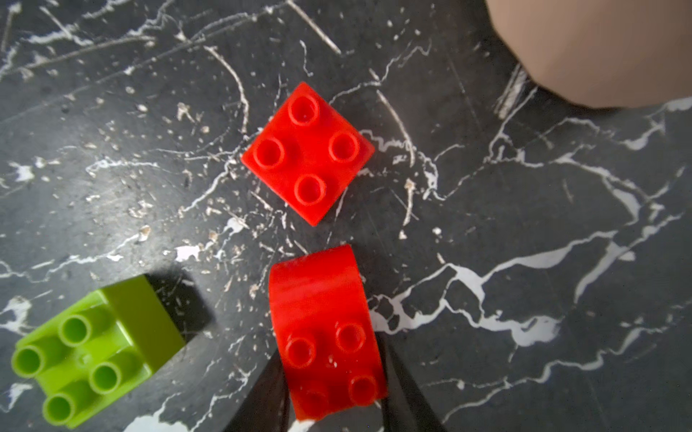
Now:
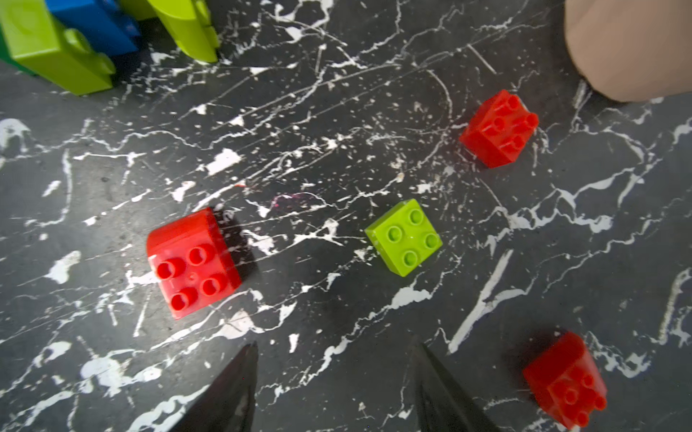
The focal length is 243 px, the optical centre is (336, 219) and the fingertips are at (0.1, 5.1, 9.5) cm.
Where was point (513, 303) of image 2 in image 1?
out of view
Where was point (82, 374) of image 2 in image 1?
out of view
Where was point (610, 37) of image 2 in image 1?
out of view
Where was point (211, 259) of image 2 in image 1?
out of view
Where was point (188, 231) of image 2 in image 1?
out of view
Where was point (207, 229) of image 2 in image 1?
out of view
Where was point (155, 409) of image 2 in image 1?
out of view
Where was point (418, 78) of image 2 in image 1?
[186, 62]
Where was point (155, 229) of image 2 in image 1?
out of view
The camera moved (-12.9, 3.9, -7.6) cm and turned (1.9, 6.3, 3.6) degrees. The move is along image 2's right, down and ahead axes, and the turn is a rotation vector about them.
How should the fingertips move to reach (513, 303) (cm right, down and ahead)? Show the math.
In image 1: out of view, so can't triangulate
Depth: about 17.4 cm
Right of the camera: about 12.7 cm
Down from the camera: about 5.6 cm
From the fingertips = (right, down, depth) - fingertips = (12.7, 5.6, 17.4) - (0.1, 5.1, 9.5) = (12.6, 0.5, 7.9) cm
Between the fingers? no
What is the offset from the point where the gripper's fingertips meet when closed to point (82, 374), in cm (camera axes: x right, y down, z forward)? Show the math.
In image 1: out of view, so can't triangulate
Depth: about 13.4 cm
Right of the camera: about -14.0 cm
Down from the camera: about 8.1 cm
From the fingertips = (right, down, depth) - fingertips = (-14.0, 8.1, 13.4) - (0.1, 5.1, 9.5) = (-14.1, 3.0, 3.9) cm
Between the fingers? no
